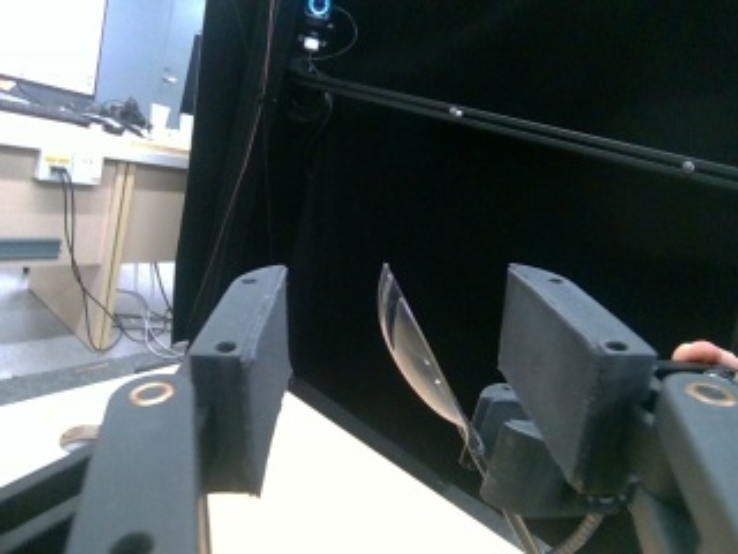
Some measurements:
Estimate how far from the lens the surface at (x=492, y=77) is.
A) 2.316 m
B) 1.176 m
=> B) 1.176 m
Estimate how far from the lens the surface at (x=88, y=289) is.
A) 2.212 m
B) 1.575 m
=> B) 1.575 m
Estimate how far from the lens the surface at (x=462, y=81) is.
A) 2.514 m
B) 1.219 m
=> B) 1.219 m
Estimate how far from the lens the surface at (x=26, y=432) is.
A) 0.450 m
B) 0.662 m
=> A) 0.450 m
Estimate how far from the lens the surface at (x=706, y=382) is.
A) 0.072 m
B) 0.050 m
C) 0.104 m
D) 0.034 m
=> A) 0.072 m
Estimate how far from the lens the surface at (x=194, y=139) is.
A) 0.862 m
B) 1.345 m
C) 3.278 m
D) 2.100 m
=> B) 1.345 m
